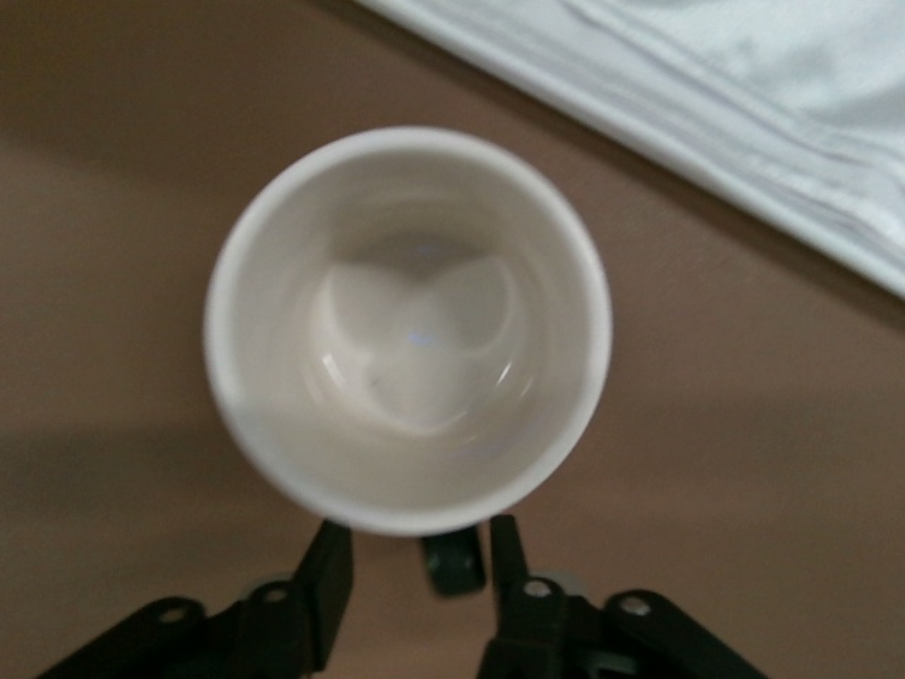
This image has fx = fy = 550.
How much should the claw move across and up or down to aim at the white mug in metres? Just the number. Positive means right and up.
[-0.005, +0.062]
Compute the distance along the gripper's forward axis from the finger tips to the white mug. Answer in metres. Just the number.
0.035
